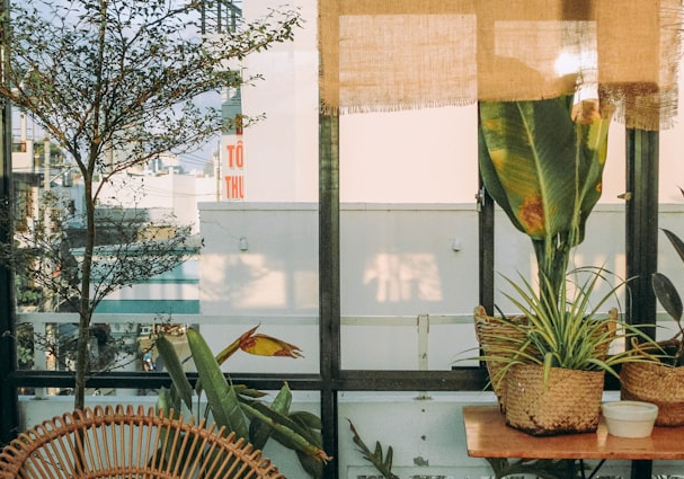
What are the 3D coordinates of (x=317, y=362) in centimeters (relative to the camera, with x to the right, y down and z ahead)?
(-9, 44, 359)

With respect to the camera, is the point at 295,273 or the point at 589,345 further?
the point at 295,273

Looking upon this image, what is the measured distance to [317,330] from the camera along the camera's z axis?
11.8ft

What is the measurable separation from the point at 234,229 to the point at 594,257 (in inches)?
49.9

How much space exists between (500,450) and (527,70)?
1.31 metres

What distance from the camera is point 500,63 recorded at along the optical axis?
3357 millimetres

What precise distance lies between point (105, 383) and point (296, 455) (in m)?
0.79

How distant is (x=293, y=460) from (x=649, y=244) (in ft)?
4.85

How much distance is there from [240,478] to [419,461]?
831mm

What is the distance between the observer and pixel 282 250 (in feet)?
11.8

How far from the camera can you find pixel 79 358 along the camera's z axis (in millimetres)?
3205

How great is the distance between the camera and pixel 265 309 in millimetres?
3591

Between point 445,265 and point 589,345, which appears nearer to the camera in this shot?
point 589,345

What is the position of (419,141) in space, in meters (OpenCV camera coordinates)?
(0.27, -0.34, 3.53)

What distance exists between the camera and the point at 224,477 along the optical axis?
2754 mm

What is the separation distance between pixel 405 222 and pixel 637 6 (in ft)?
3.51

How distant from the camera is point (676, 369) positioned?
293cm

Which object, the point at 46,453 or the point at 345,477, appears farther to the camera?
the point at 345,477

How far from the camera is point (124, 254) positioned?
3.34 meters

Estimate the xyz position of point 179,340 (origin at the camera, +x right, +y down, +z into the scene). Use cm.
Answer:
(-57, 36, 359)

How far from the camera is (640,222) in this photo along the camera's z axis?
346cm
